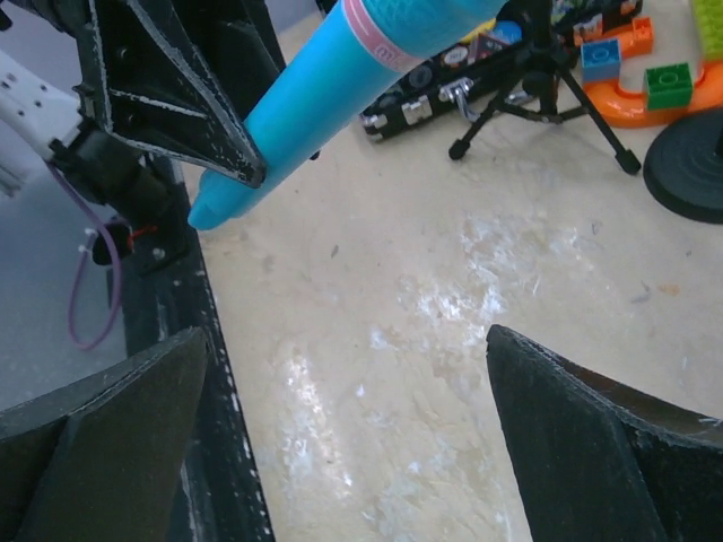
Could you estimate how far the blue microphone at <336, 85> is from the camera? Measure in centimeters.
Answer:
17.9
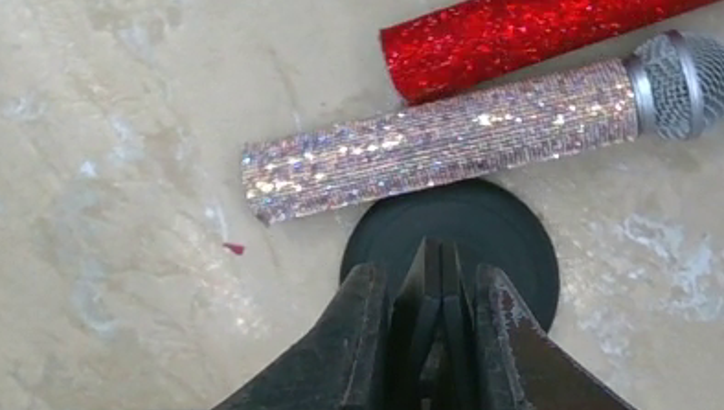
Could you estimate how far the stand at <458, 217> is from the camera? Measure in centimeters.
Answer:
39.5
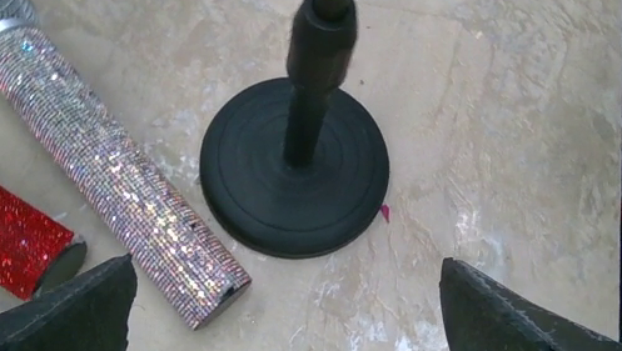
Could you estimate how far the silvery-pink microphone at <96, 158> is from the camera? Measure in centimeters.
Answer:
27.1
